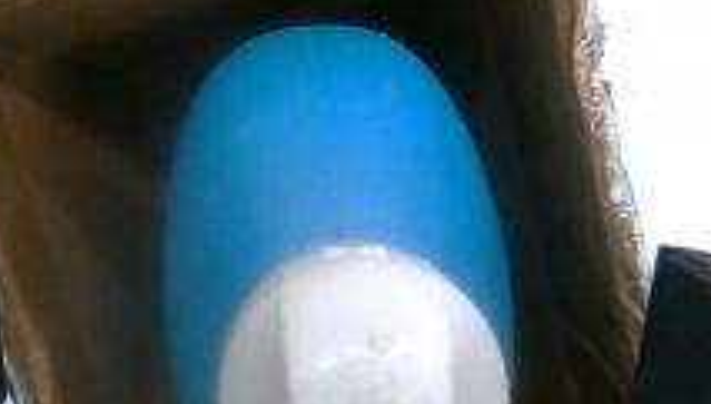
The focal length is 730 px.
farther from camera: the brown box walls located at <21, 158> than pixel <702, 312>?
yes
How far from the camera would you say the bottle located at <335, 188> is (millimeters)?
101mm
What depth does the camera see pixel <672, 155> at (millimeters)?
288mm
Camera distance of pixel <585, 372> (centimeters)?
13.9cm
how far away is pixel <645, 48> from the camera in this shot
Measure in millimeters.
284mm
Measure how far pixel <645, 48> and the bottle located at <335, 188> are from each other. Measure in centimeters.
21.9cm
